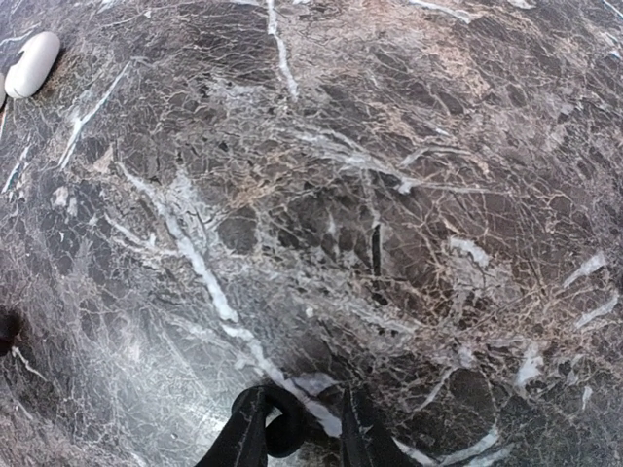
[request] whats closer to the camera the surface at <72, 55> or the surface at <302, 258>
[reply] surface at <302, 258>
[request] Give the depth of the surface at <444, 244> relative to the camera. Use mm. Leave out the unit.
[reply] 103
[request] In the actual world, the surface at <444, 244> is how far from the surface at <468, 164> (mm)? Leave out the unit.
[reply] 30
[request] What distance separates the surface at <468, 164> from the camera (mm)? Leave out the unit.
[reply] 106
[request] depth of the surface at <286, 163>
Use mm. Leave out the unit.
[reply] 120
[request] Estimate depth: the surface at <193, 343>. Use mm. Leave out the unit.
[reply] 115
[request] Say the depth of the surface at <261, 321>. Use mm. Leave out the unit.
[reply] 112
